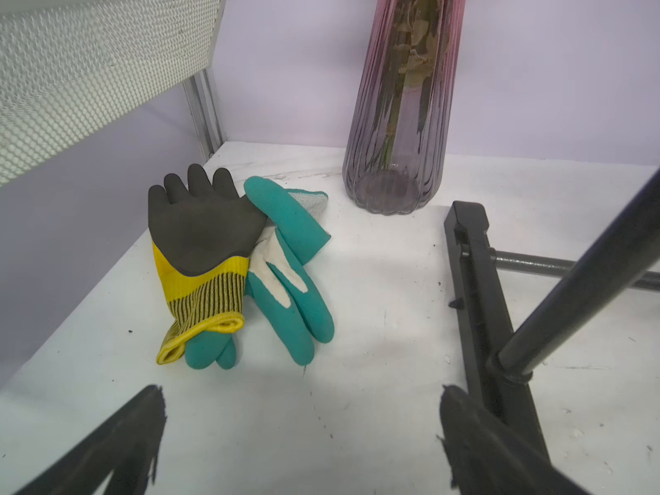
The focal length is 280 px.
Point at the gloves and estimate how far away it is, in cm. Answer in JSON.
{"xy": [215, 256], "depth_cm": 22.2}
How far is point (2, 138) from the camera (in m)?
0.10
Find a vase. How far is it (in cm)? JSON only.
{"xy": [399, 128], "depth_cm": 24.2}
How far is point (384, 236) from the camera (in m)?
0.27
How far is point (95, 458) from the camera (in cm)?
6.3
